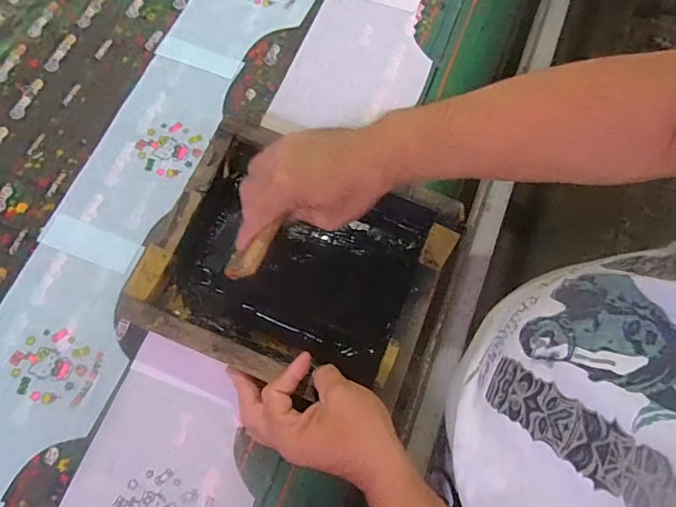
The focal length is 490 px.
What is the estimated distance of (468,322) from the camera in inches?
20.83

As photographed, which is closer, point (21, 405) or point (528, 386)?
point (528, 386)

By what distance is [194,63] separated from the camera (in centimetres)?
63.5

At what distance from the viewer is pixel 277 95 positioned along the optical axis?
61.3cm

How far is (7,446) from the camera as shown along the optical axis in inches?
18.94

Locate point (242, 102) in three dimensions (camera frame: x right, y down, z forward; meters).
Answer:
(-0.121, -0.191, 0.619)

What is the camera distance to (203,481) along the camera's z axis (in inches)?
18.50

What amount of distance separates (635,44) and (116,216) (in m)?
2.261

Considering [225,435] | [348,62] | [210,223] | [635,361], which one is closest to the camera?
[635,361]

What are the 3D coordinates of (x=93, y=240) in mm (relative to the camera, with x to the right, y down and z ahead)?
(-273, -15, 548)

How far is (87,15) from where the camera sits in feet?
2.179

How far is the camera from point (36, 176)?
0.577m

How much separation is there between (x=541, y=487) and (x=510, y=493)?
0.027m

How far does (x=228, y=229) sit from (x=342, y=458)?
27.9cm

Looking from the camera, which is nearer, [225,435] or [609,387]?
[609,387]

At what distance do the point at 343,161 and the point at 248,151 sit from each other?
0.201m

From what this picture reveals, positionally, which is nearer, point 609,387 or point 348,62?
point 609,387

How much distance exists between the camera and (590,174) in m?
0.389

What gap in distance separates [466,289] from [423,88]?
275 mm

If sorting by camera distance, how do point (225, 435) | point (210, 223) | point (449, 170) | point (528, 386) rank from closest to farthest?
point (528, 386) < point (449, 170) < point (225, 435) < point (210, 223)

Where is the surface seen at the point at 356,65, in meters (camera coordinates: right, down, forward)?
(0.024, -0.245, 0.637)

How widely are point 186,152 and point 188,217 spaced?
113mm

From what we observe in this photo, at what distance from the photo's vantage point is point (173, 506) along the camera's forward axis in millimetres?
462
